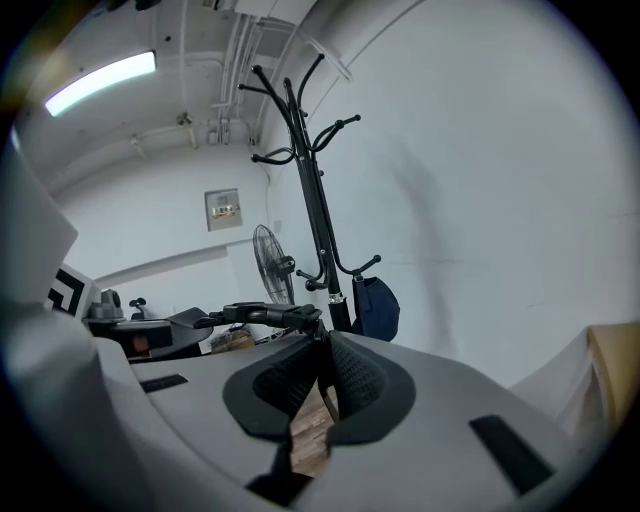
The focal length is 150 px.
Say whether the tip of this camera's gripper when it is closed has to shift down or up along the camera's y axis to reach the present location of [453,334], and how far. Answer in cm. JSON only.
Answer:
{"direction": "down", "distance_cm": 26.5}

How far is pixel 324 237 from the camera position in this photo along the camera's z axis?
1.227 feet

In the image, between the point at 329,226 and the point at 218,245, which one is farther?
the point at 218,245

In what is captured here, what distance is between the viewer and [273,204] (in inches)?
89.43

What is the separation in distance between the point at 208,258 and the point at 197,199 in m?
0.884

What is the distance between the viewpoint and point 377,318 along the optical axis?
0.352 meters

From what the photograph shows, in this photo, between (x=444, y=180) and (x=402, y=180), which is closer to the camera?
(x=444, y=180)

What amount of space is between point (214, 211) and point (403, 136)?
235.0 cm

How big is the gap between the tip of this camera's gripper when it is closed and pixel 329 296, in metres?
0.293

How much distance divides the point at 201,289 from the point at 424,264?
2.455 m

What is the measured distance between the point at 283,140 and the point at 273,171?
22.20 inches

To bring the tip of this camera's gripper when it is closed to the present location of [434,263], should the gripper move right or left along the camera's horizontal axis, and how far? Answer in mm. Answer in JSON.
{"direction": "right", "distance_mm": 450}

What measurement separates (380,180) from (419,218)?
26.4cm

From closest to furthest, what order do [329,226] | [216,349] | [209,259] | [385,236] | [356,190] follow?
[329,226], [385,236], [356,190], [216,349], [209,259]

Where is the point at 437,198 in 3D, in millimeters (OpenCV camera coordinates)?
(425, -215, 457)

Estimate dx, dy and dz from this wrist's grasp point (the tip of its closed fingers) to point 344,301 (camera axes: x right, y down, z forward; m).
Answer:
(0.067, 0.064, 0.282)

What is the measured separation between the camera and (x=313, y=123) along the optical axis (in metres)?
1.000

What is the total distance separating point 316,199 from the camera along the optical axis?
376 mm

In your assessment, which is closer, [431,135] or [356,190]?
[431,135]

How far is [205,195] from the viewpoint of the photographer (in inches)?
71.48

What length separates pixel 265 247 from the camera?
53.72 inches

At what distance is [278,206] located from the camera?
209.8 cm

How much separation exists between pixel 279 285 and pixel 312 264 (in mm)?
387

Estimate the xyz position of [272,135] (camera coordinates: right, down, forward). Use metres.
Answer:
(-0.726, -1.802, 1.834)

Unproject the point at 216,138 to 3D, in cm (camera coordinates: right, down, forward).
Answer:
(-168.4, -190.3, 176.6)

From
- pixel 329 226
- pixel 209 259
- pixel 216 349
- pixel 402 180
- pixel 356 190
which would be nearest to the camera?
pixel 329 226

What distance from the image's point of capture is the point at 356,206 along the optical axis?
0.826 meters
